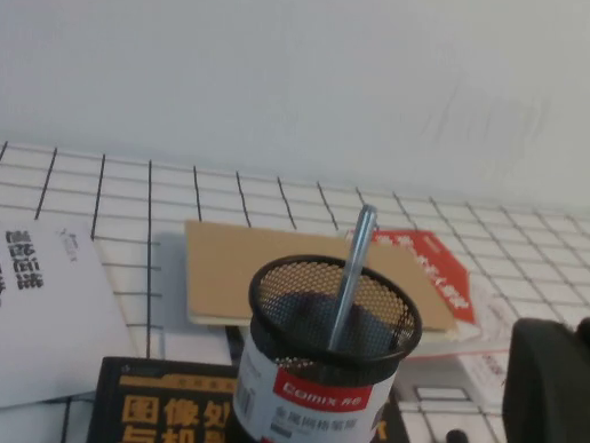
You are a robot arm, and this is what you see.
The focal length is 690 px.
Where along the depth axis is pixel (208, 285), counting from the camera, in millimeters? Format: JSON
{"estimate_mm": 527}
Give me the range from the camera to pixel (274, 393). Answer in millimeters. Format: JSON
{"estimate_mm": 340}
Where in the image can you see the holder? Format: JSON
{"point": [326, 380]}
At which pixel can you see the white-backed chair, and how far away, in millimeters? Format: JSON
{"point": null, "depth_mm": null}
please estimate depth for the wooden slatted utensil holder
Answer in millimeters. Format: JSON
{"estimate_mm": null}
